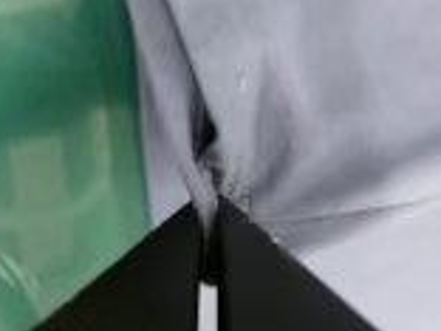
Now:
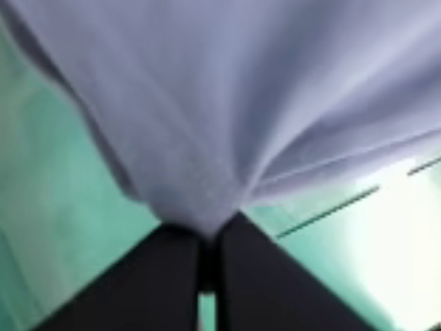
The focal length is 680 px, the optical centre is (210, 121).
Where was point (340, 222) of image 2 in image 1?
out of view
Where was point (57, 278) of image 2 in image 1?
out of view
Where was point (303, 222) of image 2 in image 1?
out of view
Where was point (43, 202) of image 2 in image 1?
out of view
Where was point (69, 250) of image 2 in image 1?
out of view
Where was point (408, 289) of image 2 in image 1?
out of view
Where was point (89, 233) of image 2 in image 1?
out of view
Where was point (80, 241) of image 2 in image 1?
out of view
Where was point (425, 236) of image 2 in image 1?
out of view
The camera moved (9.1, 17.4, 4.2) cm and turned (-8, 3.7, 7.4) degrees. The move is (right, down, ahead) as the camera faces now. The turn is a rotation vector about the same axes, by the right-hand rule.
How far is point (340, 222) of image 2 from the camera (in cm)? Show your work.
Same point in image 1: out of view, so can't triangulate
Depth by eye: about 41.6 cm
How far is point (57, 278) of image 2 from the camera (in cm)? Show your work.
Same point in image 1: out of view, so can't triangulate
Depth by eye: about 33.8 cm
